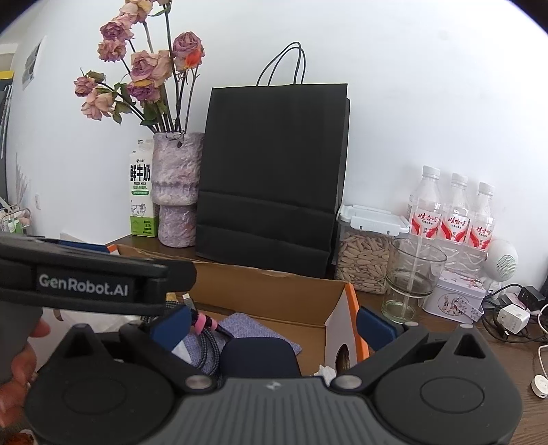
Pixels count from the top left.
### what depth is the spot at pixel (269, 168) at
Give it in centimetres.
40.1 cm

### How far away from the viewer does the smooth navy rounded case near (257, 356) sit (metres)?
0.219 m

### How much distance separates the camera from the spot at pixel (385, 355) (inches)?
2.6 in

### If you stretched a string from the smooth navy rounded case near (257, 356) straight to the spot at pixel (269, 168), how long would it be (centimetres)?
29.1 cm

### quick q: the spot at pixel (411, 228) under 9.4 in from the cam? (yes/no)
no

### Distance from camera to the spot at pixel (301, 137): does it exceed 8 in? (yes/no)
yes

